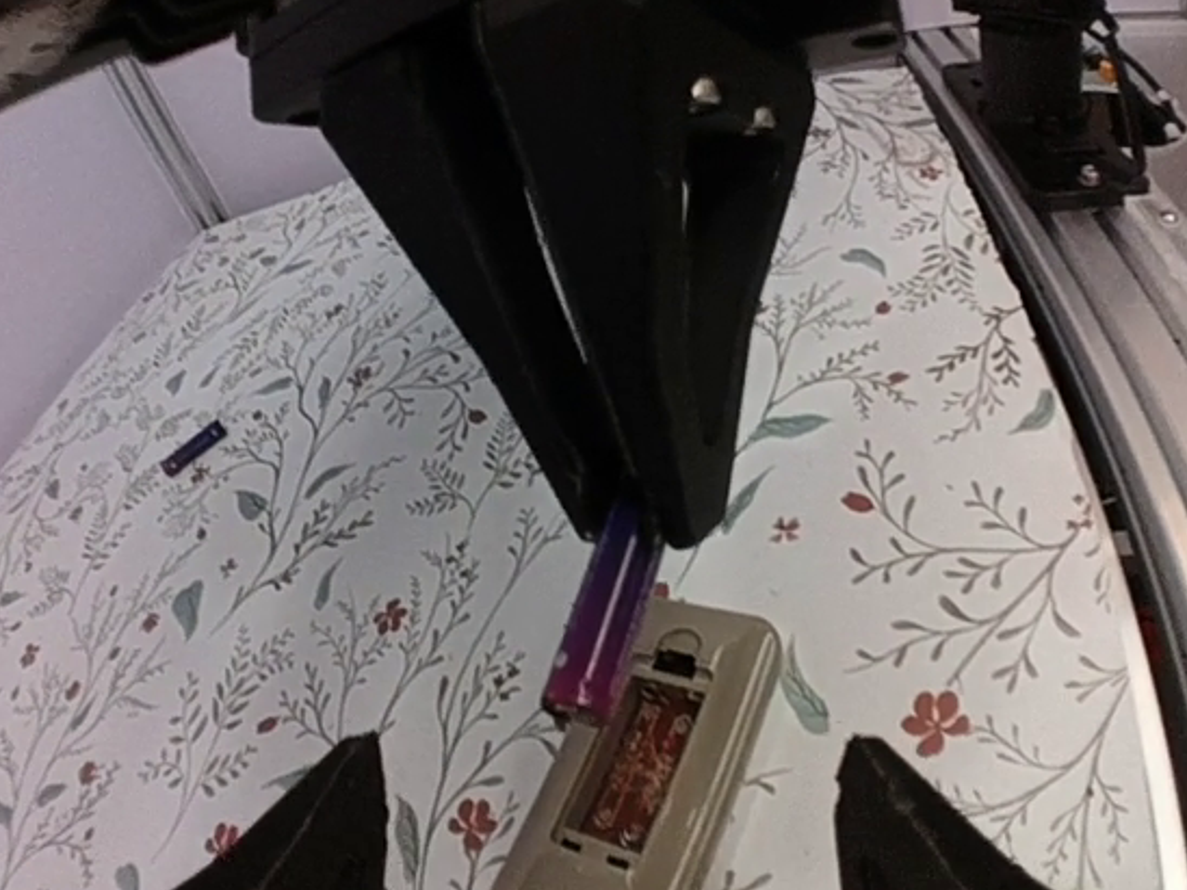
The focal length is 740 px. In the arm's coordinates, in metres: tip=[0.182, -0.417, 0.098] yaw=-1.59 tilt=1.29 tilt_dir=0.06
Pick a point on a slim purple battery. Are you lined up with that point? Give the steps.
Slim purple battery: at (588, 672)
Where the gripper would land, going straight down: (709, 876)
Offset right in the picture: about 0.000 m
Offset up in the picture: about 0.011 m
Picture right, in the arm's axes = (cos(yaw), sin(yaw)) = (cos(-1.59), sin(-1.59)) = (-0.019, -1.000)
Picture up, in the arm's axes = (-sin(yaw), cos(yaw)) = (1.000, -0.019)
Move = offset right * picture right + offset up * picture up = 0.000 * (-0.019, -1.000) + 0.011 * (1.000, -0.019) = (0.011, 0.000) m
Goal = tip + move = (0.182, -0.417) + (0.011, 0.000) = (0.193, -0.417) m
Length of the move = sqrt(0.011^2 + 0.000^2) = 0.011 m
Lined up (within 0.02 m)? 0.011 < 0.02, so yes
